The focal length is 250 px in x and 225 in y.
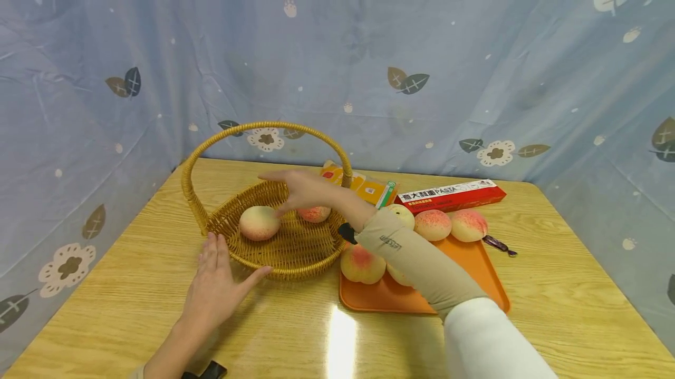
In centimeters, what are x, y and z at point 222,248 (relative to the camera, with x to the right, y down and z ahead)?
(-18.0, 10.3, 38.9)

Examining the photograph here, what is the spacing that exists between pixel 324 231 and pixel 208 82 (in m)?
0.450

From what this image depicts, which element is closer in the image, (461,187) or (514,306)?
(514,306)

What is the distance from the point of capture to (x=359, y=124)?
605mm

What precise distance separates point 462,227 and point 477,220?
0.033m

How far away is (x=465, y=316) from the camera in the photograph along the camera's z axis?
24.8cm

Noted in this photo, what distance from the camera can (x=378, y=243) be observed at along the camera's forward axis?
1.008 feet

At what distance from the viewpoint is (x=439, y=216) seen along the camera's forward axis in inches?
19.39

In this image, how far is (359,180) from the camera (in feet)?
2.029

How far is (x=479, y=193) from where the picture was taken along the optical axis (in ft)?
2.011

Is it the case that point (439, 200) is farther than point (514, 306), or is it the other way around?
point (439, 200)

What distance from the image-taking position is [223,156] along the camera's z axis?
69.6 cm

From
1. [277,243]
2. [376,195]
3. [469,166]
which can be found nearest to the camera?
[277,243]

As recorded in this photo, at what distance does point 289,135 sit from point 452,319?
0.554 meters

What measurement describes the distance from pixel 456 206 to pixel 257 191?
462 mm

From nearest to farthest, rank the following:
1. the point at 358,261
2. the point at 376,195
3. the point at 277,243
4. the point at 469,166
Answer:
the point at 358,261, the point at 277,243, the point at 376,195, the point at 469,166

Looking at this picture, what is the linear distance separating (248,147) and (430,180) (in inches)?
20.08

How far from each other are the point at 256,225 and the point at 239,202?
0.279 ft

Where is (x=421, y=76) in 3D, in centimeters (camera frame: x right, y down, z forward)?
(17.7, -26.3, 51.5)

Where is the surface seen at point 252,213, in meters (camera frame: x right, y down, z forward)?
(-0.156, 0.049, 0.457)

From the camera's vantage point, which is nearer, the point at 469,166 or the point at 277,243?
the point at 277,243

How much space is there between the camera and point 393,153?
67.0 cm

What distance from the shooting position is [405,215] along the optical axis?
19.52 inches
